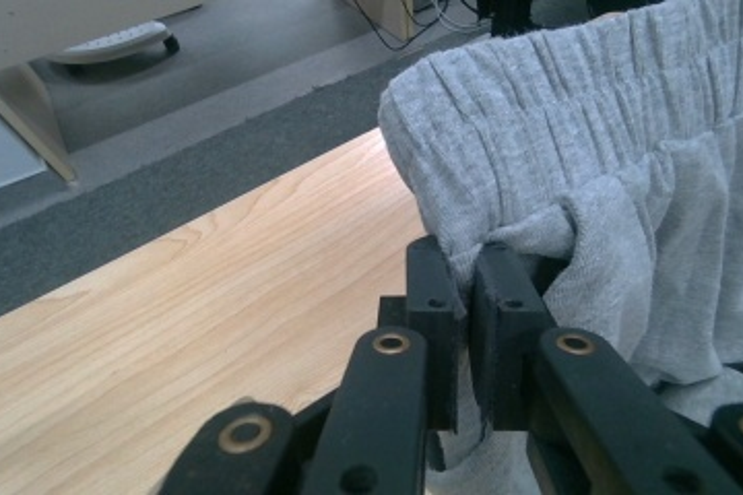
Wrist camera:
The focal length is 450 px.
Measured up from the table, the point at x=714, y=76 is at 0.15 meters.
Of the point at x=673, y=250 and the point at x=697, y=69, the point at x=697, y=69 is higher.
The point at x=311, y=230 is 0.00 meters above the table.
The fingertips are 0.16 meters off the table.
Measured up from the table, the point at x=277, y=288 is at 0.00 meters.
